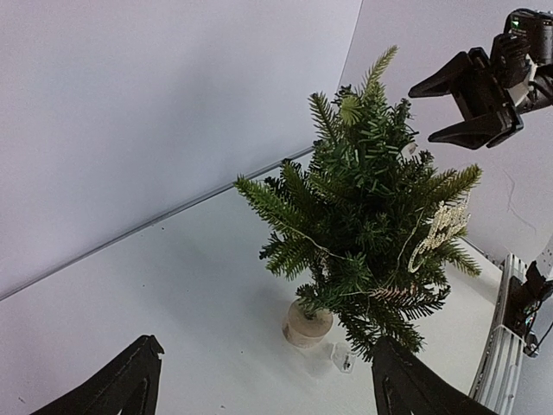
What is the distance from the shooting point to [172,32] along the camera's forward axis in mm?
403

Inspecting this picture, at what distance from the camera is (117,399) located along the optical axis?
60 mm

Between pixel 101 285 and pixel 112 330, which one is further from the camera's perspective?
pixel 101 285

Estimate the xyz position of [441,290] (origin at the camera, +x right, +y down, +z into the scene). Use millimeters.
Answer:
(193, 98, 279)

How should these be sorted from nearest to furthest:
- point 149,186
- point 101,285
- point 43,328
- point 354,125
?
1. point 354,125
2. point 43,328
3. point 101,285
4. point 149,186

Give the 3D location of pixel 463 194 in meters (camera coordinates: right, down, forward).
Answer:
(0.187, -0.008, 0.240)

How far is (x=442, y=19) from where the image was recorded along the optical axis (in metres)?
0.57

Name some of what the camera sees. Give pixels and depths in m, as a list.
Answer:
- tree (371, 199): 0.237 m

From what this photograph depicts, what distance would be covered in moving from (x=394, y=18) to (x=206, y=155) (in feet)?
2.09

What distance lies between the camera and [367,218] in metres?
0.22

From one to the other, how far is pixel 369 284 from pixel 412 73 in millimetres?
715

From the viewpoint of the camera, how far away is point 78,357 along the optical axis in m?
0.35

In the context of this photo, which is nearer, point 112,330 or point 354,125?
point 354,125

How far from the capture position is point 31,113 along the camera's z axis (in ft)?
1.00

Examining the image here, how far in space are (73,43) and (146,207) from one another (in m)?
0.36

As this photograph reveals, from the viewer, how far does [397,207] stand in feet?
0.73

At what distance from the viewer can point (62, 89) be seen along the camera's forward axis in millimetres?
324

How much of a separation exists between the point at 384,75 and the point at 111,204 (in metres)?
0.79
